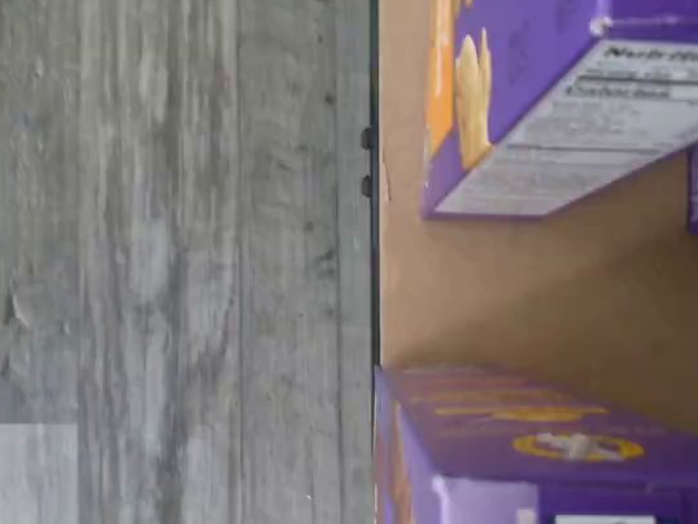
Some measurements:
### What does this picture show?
It shows purple cartons on a tan brown surface at the right, beside a grey wood-grain surface that fills the left side.

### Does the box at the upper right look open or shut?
It looks shut from the sides that can be seen.

### I want to know how far the surface at 195,314 is from the camera. Report lengths in m. Answer in JSON.
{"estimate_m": 0.37}

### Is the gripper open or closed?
No gripper can be clearly seen in this photo, so it isn't possible to tell.

